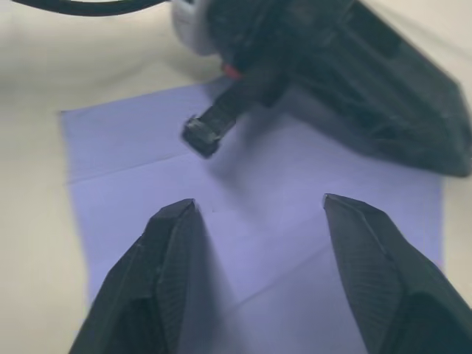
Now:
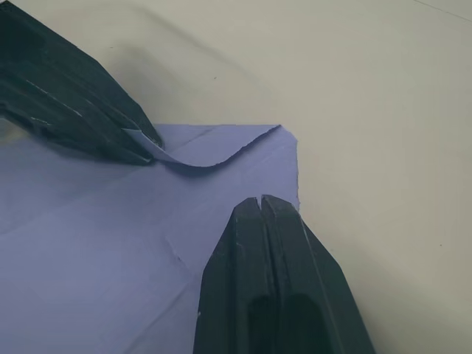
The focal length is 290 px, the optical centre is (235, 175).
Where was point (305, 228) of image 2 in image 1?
on the gripper
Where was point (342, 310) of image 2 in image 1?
on the gripper
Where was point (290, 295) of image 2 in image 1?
on the gripper
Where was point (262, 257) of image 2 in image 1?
on the gripper
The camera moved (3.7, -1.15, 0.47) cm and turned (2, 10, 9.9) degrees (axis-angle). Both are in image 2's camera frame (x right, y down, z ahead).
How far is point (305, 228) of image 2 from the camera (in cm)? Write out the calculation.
Same point in image 1: it moves with the camera, so can't triangulate
Depth ≈ 7.4 cm
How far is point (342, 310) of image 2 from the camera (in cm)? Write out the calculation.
Same point in image 1: it moves with the camera, so can't triangulate
Depth ≈ 5.5 cm
